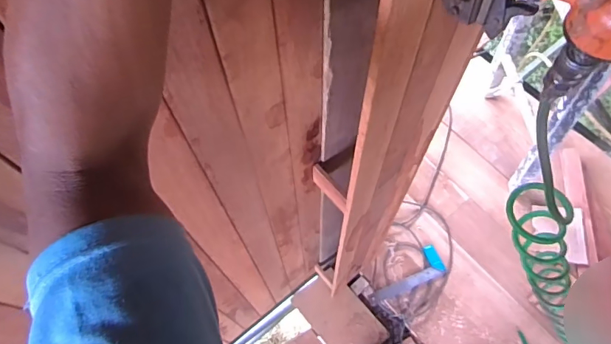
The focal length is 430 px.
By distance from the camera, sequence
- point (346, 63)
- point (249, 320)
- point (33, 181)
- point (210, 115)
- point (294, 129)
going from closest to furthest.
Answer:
point (33, 181) → point (210, 115) → point (346, 63) → point (294, 129) → point (249, 320)

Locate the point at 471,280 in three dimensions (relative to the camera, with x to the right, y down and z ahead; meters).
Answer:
(0.563, 0.366, 1.457)

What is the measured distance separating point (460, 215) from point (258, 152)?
46.65 inches

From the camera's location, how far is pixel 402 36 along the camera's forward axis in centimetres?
38.8

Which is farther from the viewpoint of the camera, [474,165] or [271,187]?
[474,165]

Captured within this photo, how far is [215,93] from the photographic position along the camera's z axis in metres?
0.459

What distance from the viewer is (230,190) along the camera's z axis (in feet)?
2.104

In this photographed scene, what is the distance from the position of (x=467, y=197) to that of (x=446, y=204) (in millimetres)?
82

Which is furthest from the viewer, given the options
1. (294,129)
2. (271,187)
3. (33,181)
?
(271,187)

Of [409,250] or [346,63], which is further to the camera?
[409,250]

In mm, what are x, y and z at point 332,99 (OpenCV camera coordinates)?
(39, -106, 631)

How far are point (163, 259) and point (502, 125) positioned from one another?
1.773 m

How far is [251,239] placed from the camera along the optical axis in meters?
0.847

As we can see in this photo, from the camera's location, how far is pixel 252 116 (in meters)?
0.530

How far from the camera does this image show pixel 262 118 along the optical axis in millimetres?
548

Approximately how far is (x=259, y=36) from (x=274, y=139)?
191 mm

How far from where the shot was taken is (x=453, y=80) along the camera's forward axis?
60.8 cm

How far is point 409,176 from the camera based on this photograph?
34.59 inches

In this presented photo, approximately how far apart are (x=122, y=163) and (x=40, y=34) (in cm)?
8.0

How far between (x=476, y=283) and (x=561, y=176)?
1.841ft

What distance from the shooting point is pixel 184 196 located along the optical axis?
56.8 cm

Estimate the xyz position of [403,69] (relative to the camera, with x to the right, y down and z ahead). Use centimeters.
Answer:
(10.1, -10.6, 44.5)
